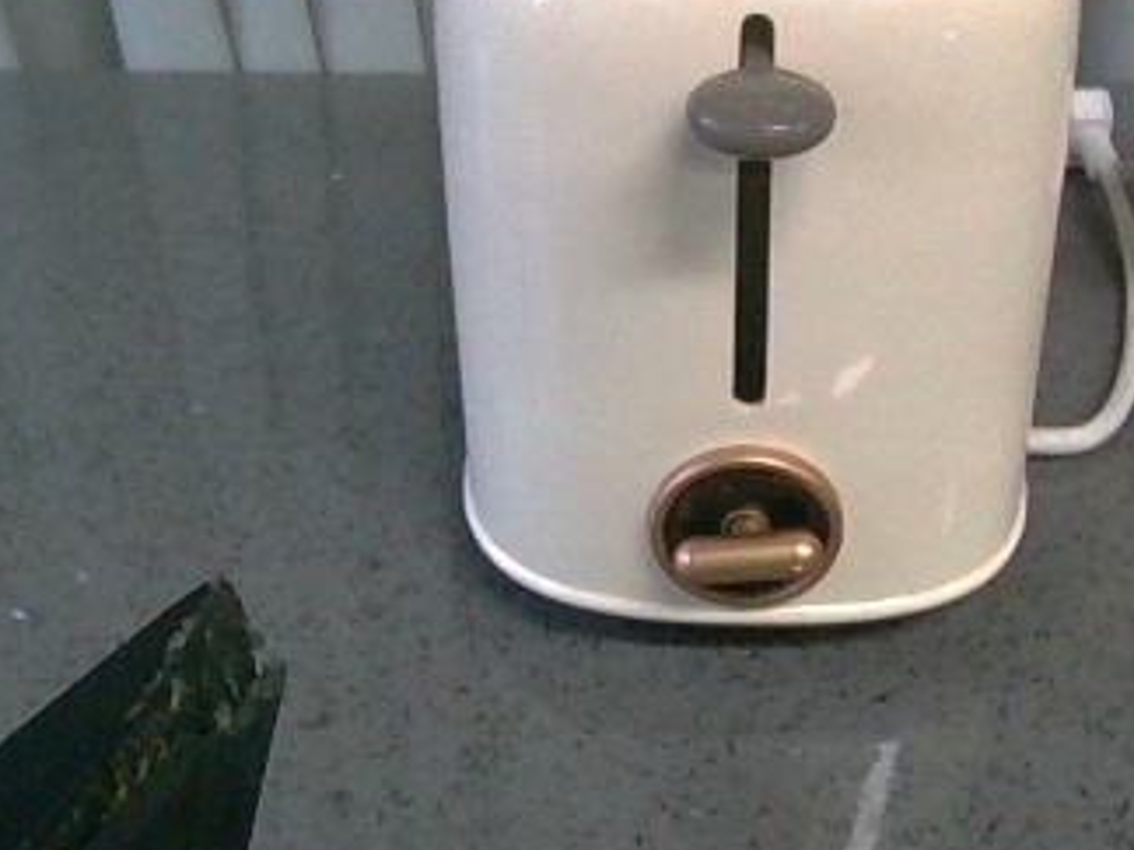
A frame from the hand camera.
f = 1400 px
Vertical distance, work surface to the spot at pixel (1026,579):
0.00 m.
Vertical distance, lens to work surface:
0.23 m.
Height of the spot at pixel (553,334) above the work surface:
0.09 m.
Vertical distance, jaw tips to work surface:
0.16 m.
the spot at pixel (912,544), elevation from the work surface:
0.03 m.
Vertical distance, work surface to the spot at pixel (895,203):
0.11 m.
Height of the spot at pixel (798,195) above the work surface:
0.12 m.
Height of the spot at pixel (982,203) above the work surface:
0.11 m.
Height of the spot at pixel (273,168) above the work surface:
0.00 m.
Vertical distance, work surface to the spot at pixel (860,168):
0.12 m.
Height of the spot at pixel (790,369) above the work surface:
0.08 m.
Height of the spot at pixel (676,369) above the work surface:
0.08 m.
